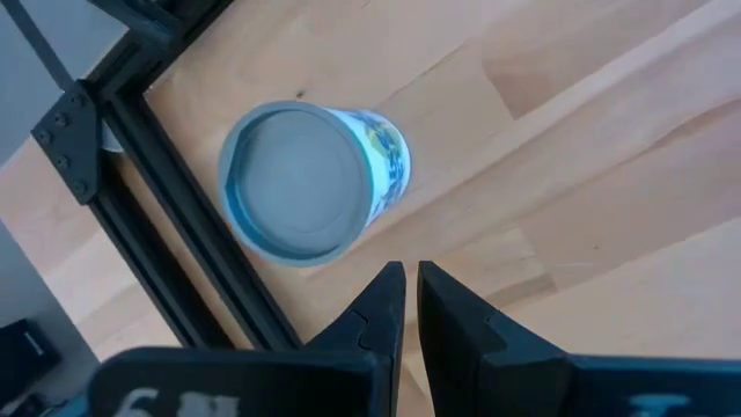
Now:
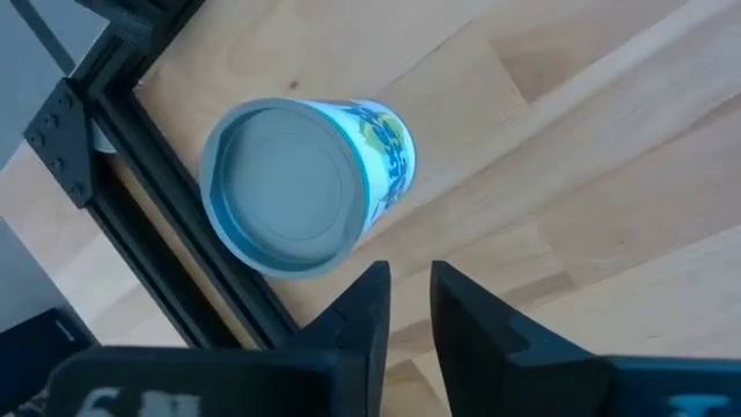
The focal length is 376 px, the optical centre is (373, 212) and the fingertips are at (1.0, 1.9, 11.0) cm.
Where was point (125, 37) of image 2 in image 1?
[143, 43]
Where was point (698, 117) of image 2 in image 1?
[661, 137]
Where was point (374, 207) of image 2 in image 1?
[376, 204]
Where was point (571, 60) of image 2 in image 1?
[553, 82]
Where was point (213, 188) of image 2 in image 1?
[228, 183]
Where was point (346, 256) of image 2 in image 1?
[350, 246]
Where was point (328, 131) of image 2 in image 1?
[340, 132]
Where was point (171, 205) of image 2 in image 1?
[174, 203]
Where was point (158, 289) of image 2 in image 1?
[155, 287]
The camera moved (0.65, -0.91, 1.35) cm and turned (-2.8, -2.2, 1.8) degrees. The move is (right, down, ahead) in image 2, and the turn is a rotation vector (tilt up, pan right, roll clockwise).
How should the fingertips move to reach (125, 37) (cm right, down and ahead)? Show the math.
Match in image 1: (143, 43)
Lens distortion: small
Corrected for the turn = (143, 43) rotated by (2.8, 2.2, -1.8) degrees = (152, 32)
Parallax in x = 152 - 125 = 27 px
Pixels from centre = 152 - 373 = -221 px
Depth = (focal length × move right - pixels from centre × move ahead) / parallax = (376 × 0.65 - (-221) × 1.35) / 27 = (244.4 - (-298.35)) / 27 = 542.75 / 27 = 20.1 cm
Right of the camera ≈ -13.5 cm
Down from the camera ≈ -9.5 cm
Offset = (right, down, depth) - fingertips = (-13.5, -9.5, 20.1) - (1.0, 1.9, 11.0) = (-14.5, -11.4, 9.1) cm
Between the fingers? no
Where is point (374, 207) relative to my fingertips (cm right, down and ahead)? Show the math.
Match in image 1: (376, 204)
Lens distortion: small
Corrected for the turn = (376, 204) rotated by (2.8, 2.2, -1.8) degrees = (390, 185)
Parallax in y = 185 - 207 = -22 px
Pixels from centre = 185 - 212 = -27 px
Depth = (focal length × move down - pixels from centre × move ahead) / parallax = (376 × (-0.91) - (-27) × 1.35) / (-22) = (-342.16 - (-36.45)) / (-22) = -305.71 / (-22) = 13.9 cm
Right of the camera = (x - centre x) × depth / focal length = (374 - 373) × 13.9 / 376 = 0.0 cm
Down from the camera = (y - centre y) × depth / focal length = (207 - 212) × 13.9 / 376 = -0.2 cm
Offset = (right, down, depth) - fingertips = (0.0, -0.2, 13.9) - (1.0, 1.9, 11.0) = (-1.0, -2.1, 2.9) cm
Between the fingers? no
